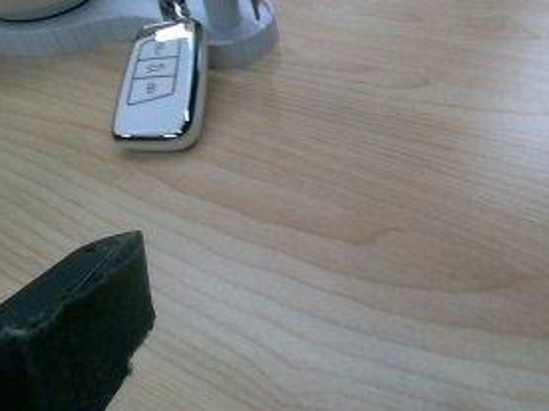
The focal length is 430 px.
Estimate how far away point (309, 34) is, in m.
0.261
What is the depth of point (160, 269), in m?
0.169
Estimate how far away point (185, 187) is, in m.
0.194
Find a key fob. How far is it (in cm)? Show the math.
Pixel: (158, 116)
Edges: (122, 84), (205, 84)
Apparent size = 205 - 122 = 83 px
True size ~ 3.9 cm
Depth = focal length * true size / apparent size = 430 * 3.9 / 83 = 20.2 cm
